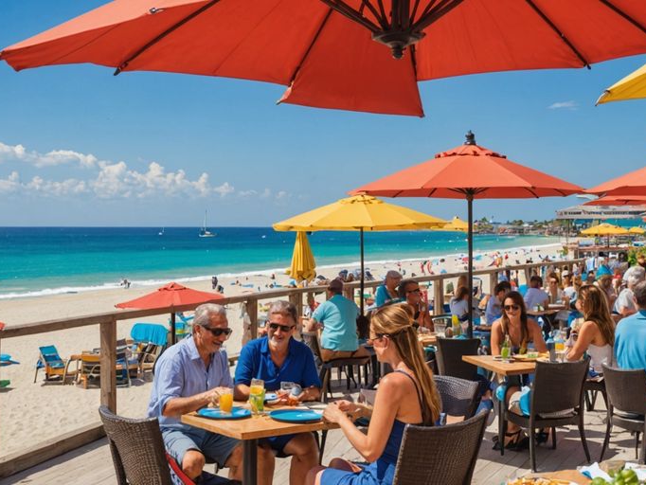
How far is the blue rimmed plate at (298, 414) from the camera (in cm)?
389.3
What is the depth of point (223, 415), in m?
3.973
